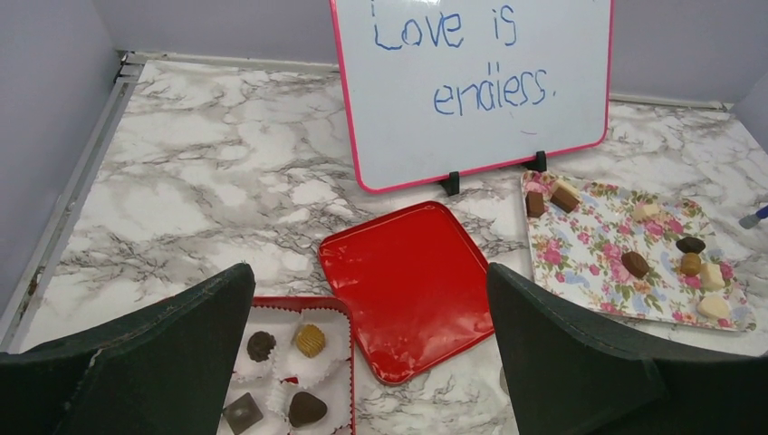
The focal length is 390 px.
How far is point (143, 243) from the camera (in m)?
0.438
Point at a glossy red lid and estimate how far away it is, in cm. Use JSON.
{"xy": [404, 263], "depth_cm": 47.3}
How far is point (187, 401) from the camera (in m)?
0.098
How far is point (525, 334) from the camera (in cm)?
10.9
